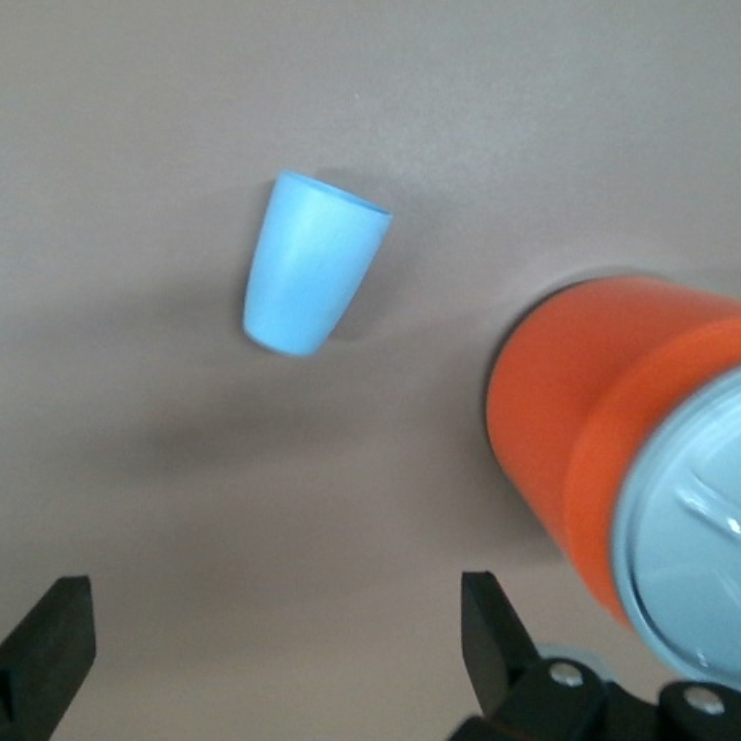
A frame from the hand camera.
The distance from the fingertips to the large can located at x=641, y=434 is 182 millimeters.
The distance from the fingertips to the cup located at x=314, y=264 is 245 millimeters.
